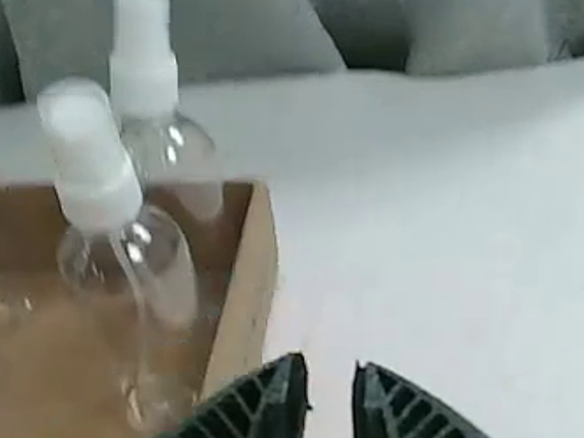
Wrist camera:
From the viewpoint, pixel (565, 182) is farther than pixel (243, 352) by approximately 0.132 metres.
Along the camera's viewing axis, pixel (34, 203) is 0.432 metres out.
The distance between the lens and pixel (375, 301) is 0.410 metres.
